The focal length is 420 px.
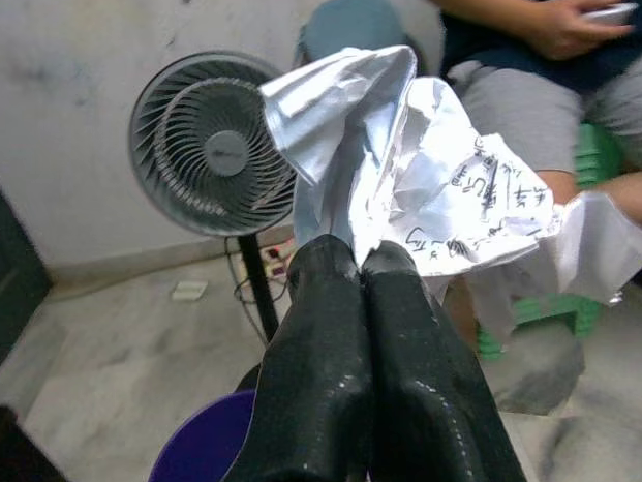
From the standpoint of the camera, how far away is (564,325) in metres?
1.07

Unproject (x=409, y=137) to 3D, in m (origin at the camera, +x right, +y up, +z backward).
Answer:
(0.024, 0.029, -0.116)

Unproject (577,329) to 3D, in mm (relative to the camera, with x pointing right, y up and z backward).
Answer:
(639, -221, -1043)

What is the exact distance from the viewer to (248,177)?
0.61 meters

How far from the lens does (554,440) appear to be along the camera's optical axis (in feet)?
2.81

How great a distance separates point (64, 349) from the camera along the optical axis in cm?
119.7

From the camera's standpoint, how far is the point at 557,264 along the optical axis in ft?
0.41

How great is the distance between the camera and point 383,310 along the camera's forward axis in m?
0.07

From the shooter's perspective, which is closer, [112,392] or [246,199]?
[246,199]

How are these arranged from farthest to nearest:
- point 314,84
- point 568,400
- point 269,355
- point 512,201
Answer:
point 568,400 → point 512,201 → point 314,84 → point 269,355

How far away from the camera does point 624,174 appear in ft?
2.67

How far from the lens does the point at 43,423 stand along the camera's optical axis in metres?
0.99

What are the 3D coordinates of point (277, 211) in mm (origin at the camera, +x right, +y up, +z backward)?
(-65, 44, -631)

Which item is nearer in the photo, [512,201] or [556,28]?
[512,201]

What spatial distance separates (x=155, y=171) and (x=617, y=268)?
56.3cm

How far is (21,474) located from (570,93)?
101.3 cm

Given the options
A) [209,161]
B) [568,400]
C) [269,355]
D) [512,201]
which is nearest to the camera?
[269,355]

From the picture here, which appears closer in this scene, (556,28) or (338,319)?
(338,319)

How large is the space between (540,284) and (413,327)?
86 mm

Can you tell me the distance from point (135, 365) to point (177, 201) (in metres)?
0.70

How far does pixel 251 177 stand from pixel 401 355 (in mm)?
573

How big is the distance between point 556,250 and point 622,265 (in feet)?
0.07

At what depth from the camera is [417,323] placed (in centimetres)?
6.4
